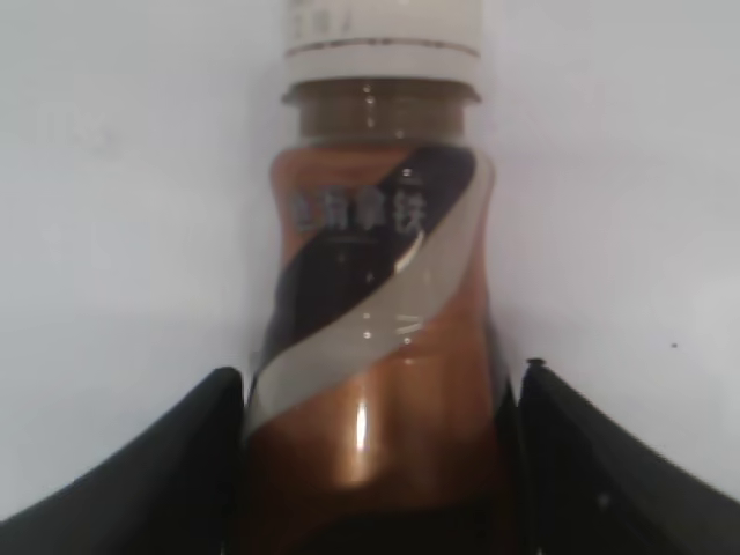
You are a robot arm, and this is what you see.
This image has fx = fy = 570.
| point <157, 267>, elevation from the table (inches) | 0 |
